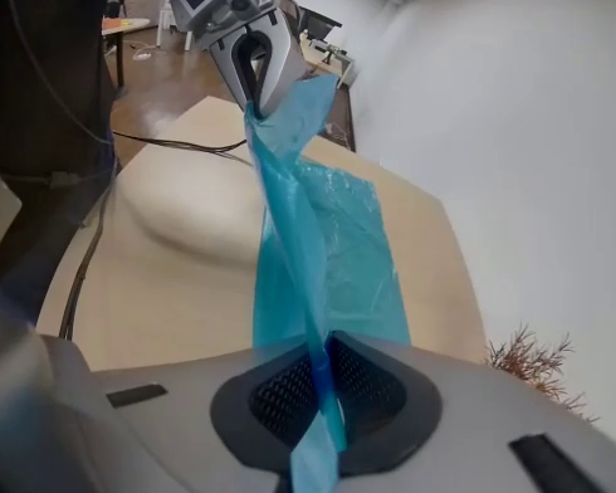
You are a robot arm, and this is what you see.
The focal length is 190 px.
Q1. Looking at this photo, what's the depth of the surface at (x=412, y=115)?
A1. Depth: 105.1 cm.

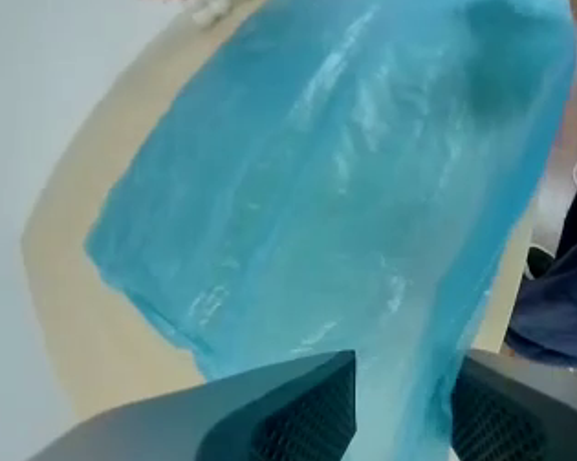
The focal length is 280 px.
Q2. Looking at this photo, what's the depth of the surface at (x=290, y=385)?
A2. Depth: 7.8 cm.

